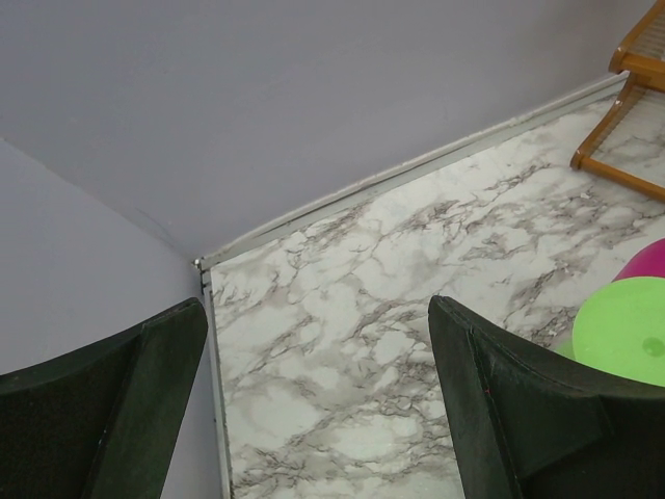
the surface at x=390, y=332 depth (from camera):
57 centimetres
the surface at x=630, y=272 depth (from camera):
32 centimetres
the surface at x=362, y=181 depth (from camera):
70 centimetres
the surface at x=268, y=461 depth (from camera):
54 centimetres
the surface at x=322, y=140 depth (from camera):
62 centimetres
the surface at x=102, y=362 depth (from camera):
9 centimetres
